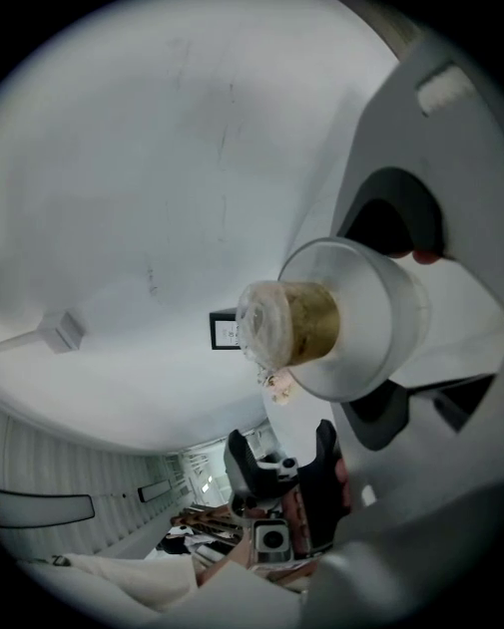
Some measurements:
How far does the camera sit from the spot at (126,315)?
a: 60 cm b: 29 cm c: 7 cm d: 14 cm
b
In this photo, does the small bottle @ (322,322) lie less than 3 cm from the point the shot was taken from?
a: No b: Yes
a
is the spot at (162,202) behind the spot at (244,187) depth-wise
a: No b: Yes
a
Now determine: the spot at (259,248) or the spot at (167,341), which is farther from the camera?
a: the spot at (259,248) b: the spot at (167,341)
b
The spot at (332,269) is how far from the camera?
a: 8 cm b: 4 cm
a
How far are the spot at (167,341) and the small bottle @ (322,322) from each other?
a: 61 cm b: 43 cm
b
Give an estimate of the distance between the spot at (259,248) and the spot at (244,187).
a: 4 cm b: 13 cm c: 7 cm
b
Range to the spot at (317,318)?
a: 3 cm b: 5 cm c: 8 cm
c
